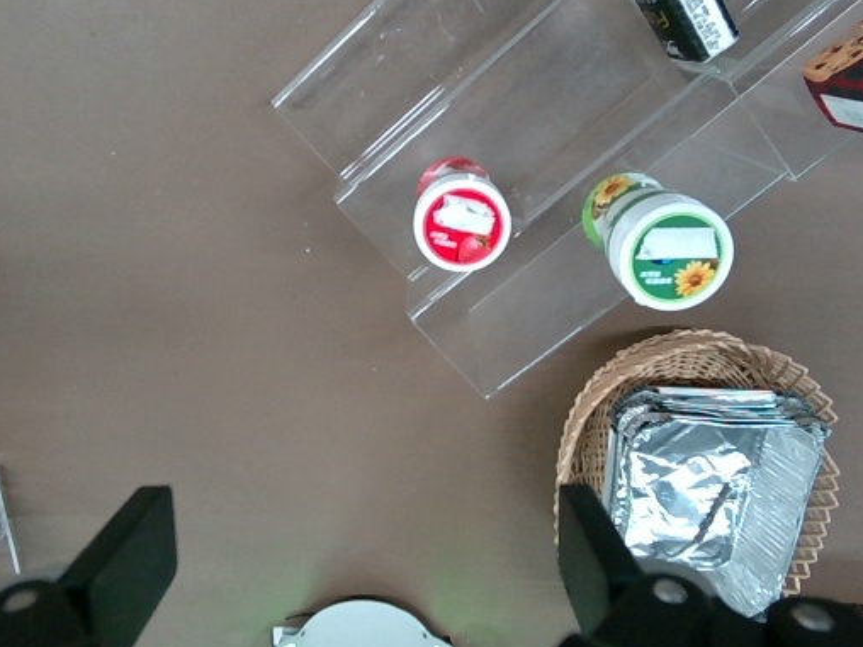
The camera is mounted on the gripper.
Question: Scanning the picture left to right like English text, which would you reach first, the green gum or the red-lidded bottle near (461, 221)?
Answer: the red-lidded bottle

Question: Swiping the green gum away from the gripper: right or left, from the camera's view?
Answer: right

